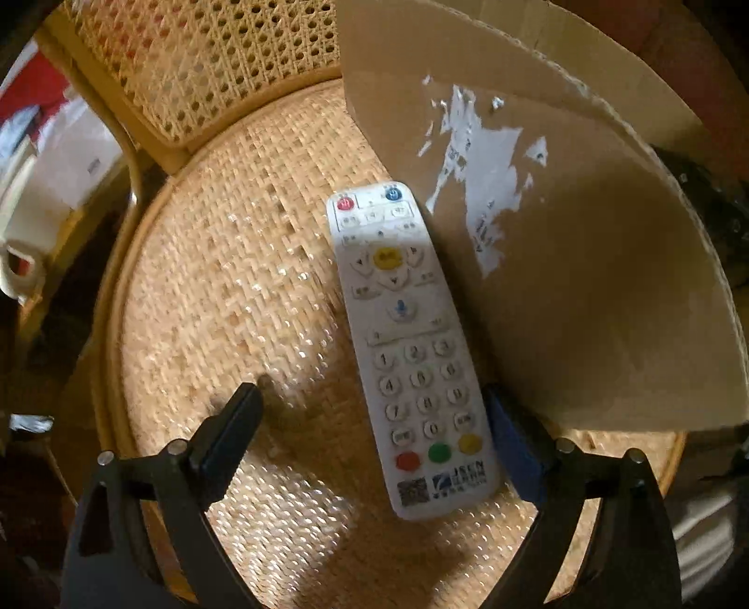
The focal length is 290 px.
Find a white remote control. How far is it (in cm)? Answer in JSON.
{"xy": [427, 415], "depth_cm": 9.7}
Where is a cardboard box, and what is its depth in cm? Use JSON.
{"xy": [578, 258], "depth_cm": 5.6}
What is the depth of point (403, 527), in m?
0.102
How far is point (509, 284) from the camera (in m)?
0.090
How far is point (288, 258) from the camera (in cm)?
14.3
